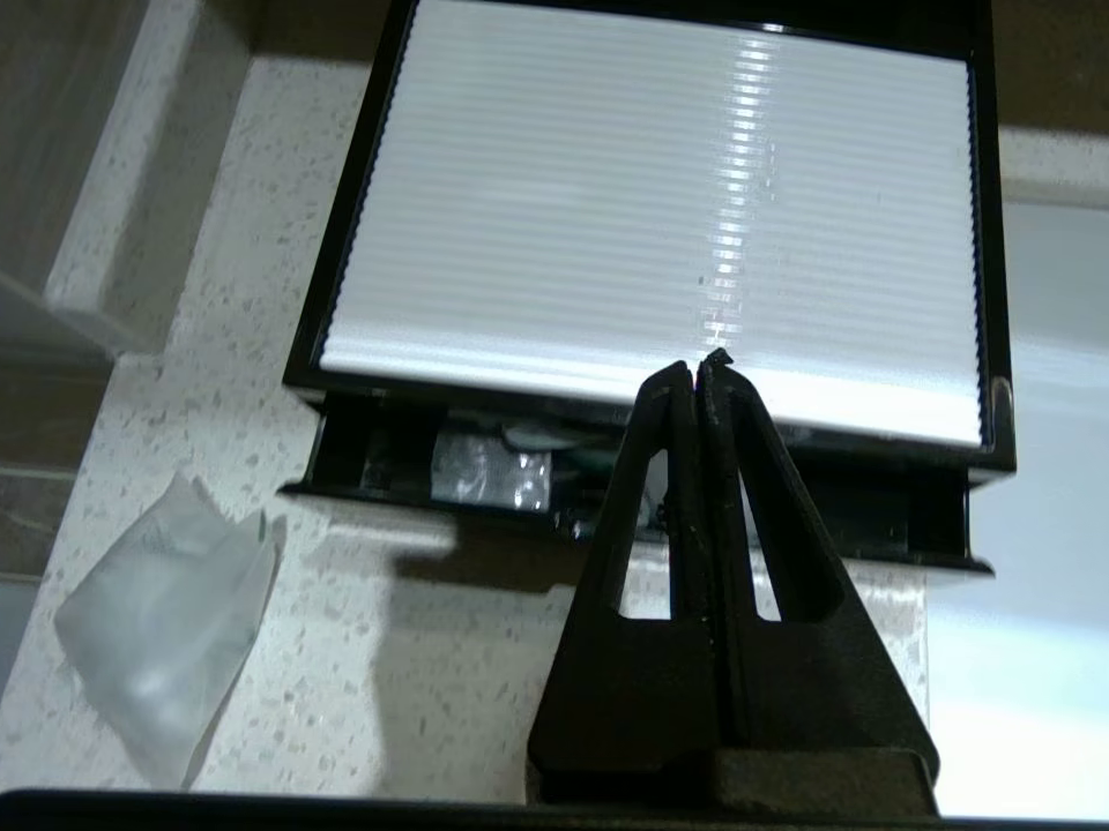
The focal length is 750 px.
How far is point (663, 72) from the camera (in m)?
0.259
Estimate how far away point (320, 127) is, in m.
0.327
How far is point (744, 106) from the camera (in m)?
0.255
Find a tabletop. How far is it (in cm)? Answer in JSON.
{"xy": [412, 646], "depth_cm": 25.9}
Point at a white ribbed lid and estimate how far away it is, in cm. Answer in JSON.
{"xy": [655, 219], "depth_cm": 23.9}
